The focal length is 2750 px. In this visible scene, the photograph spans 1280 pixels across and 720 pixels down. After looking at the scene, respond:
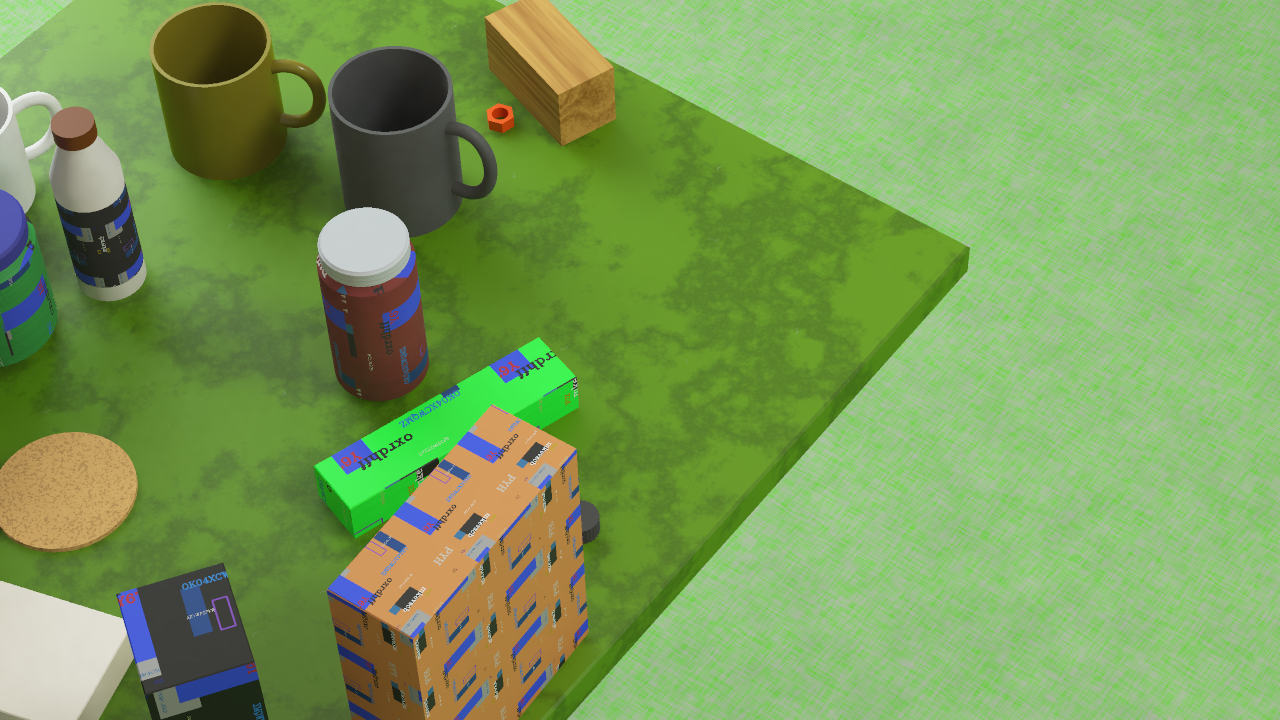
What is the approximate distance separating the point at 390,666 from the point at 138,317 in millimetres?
480

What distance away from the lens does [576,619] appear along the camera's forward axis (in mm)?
1766

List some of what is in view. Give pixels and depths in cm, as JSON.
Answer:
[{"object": "bottle", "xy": [94, 209], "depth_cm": 191.2}, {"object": "box", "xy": [468, 583], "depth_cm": 159.2}]

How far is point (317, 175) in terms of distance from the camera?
206.1 cm

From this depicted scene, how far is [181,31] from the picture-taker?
204.6cm

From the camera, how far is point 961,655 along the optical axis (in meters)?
2.642

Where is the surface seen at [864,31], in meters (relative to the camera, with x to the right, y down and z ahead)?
(0.261, -0.381, 3.188)

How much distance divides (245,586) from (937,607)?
1.020 meters

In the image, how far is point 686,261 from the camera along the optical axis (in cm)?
199.9

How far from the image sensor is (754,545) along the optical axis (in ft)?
8.955

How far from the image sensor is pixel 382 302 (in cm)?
183.7

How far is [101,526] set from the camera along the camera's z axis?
6.084ft

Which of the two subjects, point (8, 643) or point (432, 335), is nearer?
point (8, 643)

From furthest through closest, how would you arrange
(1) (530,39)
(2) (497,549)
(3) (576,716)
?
(3) (576,716), (1) (530,39), (2) (497,549)

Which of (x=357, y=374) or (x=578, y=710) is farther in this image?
(x=578, y=710)

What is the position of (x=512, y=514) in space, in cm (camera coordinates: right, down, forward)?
(-7.5, 9.1, 161.1)

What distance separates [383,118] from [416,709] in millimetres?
573

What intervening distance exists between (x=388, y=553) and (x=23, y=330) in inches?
18.03
